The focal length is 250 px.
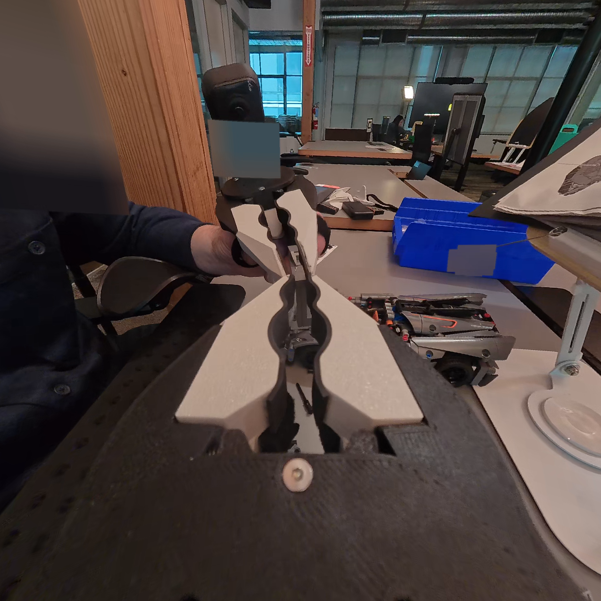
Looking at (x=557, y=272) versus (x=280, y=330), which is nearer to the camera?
(x=280, y=330)

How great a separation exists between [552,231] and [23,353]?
1.727 feet

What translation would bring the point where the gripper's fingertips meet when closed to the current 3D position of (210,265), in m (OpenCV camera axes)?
(-0.136, -0.038, 0.226)

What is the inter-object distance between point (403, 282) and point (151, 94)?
64.7 cm

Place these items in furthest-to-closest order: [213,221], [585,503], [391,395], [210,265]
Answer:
[213,221] → [210,265] → [585,503] → [391,395]

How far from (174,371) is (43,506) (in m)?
0.23

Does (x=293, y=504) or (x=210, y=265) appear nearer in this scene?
(x=293, y=504)

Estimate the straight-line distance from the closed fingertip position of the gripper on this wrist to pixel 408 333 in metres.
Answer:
0.21

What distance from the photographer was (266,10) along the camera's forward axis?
4599 millimetres

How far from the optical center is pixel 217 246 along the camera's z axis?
0.34 meters

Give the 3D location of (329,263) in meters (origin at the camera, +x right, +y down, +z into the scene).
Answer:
(0.065, -0.083, 0.568)

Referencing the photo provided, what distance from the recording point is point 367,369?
0.08 meters

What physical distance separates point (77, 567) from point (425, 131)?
5.00 meters

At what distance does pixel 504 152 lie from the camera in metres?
2.63

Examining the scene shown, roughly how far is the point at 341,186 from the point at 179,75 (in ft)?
2.30

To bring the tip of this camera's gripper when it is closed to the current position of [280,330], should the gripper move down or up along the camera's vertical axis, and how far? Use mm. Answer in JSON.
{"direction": "down", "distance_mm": 27}

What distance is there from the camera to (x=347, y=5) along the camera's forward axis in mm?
4655

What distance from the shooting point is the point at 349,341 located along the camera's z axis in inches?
3.42

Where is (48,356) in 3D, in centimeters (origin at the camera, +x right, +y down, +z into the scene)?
(-26.2, 5.8, 26.2)

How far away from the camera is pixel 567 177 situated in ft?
0.95

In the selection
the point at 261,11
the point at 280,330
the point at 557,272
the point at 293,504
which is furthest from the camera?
the point at 261,11

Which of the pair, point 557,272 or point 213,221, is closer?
point 557,272

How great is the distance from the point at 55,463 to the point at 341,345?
11.19 inches

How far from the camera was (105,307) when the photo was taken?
0.31 meters

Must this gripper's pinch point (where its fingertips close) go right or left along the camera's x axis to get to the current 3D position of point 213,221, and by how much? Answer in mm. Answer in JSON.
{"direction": "left", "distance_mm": 265}

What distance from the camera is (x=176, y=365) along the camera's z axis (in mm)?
77

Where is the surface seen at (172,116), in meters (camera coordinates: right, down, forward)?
(-0.282, -0.403, 0.553)
